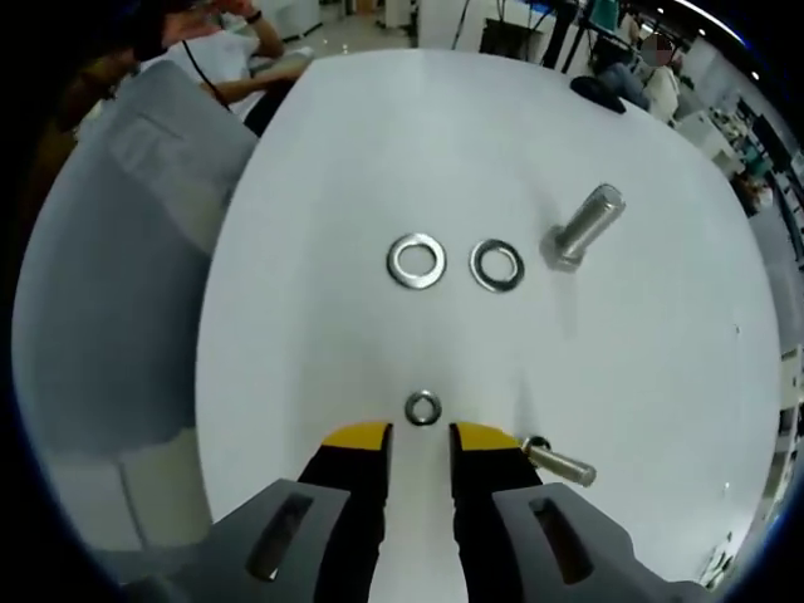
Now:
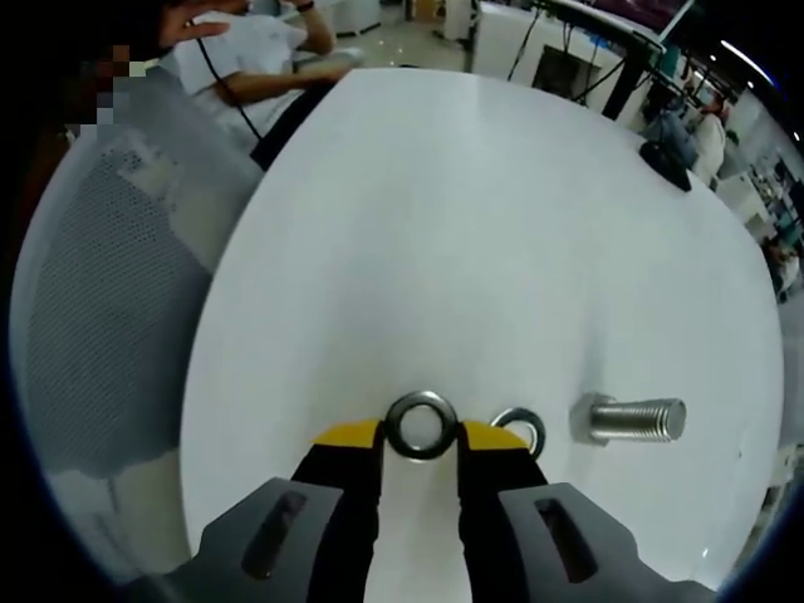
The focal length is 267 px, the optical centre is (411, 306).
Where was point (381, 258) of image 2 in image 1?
[369, 169]
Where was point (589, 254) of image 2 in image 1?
[530, 152]
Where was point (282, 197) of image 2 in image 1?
[281, 150]
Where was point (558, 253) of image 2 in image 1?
[504, 152]
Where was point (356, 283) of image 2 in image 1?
[353, 186]
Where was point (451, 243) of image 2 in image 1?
[420, 153]
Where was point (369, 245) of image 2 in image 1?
[359, 163]
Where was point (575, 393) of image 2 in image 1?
[543, 239]
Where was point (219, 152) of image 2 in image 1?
[224, 125]
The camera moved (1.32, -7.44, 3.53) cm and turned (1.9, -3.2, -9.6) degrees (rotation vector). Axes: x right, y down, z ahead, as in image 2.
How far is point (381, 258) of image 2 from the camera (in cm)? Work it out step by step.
Same point in image 1: (369, 169)
Lens distortion: too large to triangulate
Depth ≈ 15.3 cm
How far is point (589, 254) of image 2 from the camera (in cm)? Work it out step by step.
Same point in image 1: (530, 152)
Lens distortion: too large to triangulate
Depth ≈ 15.6 cm
